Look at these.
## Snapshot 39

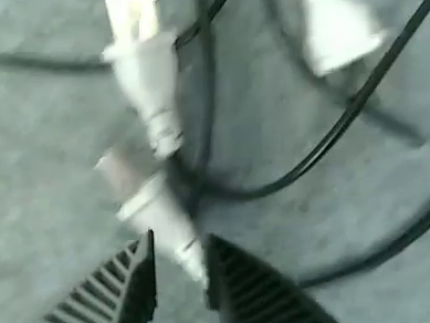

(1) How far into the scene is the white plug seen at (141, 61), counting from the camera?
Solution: 15.5 cm
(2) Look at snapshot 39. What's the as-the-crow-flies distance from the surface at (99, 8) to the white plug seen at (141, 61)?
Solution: 3.1 cm
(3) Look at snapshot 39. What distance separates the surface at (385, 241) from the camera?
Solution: 16.5 cm
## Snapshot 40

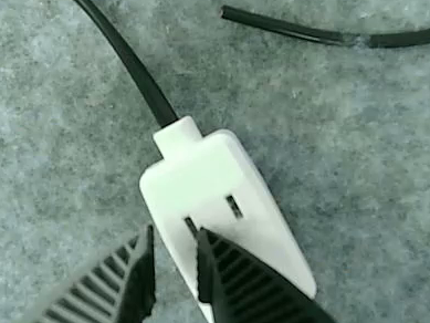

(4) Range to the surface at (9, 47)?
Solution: 13.1 cm
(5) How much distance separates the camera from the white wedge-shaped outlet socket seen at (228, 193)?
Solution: 12.6 cm
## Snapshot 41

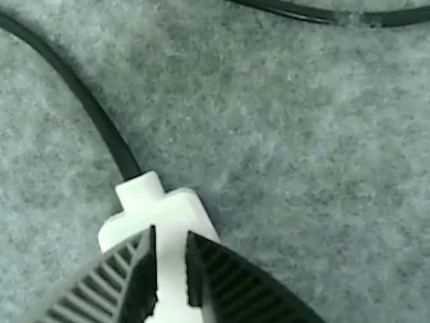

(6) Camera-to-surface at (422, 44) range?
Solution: 13.1 cm
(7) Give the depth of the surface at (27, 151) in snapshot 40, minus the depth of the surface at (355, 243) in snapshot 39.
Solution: -3.0 cm
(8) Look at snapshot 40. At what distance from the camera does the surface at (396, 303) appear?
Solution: 14.6 cm
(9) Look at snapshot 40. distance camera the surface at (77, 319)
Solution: 9.2 cm
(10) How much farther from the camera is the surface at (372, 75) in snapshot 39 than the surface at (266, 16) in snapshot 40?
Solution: 3.0 cm
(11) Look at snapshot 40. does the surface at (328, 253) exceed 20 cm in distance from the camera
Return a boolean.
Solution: false
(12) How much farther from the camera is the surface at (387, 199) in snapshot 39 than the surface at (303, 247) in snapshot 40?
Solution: 2.3 cm
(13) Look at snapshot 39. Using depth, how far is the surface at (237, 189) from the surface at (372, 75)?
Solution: 5.7 cm
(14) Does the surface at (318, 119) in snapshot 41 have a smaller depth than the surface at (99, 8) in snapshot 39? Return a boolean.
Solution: true
